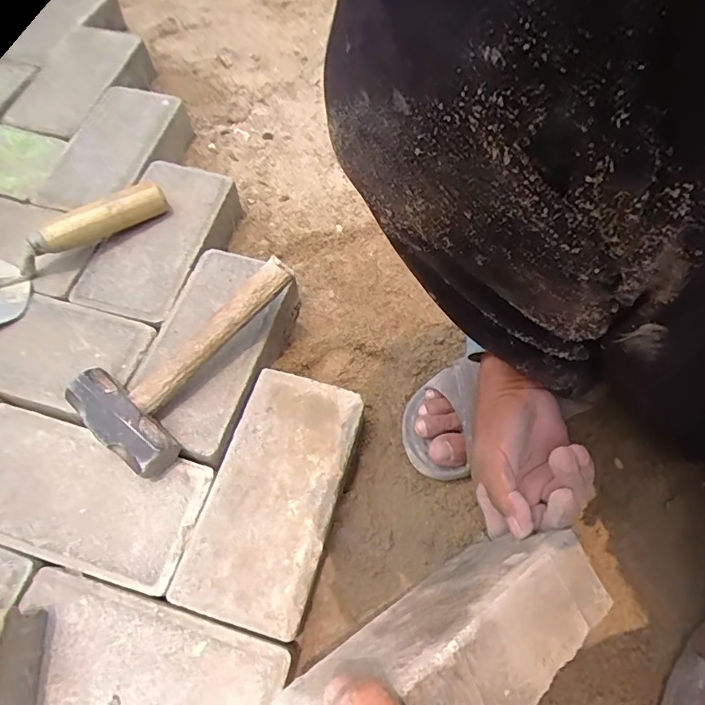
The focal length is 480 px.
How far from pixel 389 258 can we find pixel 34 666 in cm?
49.1

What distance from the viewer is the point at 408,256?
0.219 meters

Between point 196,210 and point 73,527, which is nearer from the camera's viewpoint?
point 73,527

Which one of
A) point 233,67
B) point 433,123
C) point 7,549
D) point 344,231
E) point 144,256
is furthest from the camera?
point 233,67

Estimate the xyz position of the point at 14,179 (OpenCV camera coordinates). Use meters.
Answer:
(-0.386, -0.197, 0.550)

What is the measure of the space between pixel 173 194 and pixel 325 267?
189mm

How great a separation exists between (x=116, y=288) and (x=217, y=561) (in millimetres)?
286

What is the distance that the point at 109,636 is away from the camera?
0.358 meters

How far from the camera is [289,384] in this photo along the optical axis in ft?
1.467

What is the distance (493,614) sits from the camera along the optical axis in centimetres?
27.6

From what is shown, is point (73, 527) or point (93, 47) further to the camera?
point (93, 47)

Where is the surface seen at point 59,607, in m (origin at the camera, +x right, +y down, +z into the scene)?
(-0.221, 0.193, 0.365)

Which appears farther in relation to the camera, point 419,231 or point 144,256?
point 144,256

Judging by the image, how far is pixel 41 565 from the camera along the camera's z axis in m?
0.380

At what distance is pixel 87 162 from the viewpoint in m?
0.562

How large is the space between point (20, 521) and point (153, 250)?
0.277m

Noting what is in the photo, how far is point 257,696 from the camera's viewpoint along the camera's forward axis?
342 millimetres

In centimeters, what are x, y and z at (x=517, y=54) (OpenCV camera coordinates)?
(3.8, -6.9, 11.2)

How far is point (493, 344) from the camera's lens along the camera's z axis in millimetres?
297

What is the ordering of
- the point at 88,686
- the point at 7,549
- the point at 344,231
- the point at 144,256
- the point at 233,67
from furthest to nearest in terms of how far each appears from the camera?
the point at 233,67
the point at 344,231
the point at 144,256
the point at 7,549
the point at 88,686

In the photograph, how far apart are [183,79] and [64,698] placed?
0.736m

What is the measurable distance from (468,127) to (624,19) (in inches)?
1.53

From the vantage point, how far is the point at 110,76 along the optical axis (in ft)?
2.135
